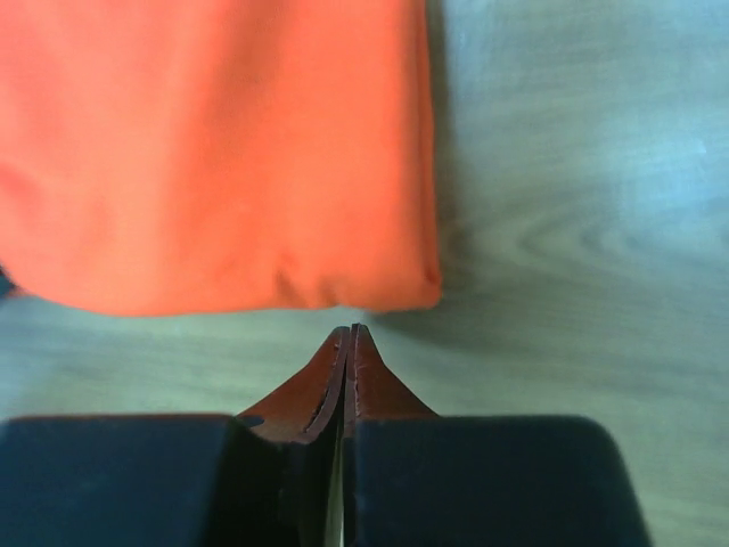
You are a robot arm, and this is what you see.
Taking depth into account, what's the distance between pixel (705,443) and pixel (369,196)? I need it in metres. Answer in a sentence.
My estimate is 0.122 m.
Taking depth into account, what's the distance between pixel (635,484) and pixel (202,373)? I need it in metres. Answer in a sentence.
My estimate is 0.180 m.
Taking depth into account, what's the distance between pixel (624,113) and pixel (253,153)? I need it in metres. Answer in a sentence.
My estimate is 0.101 m.
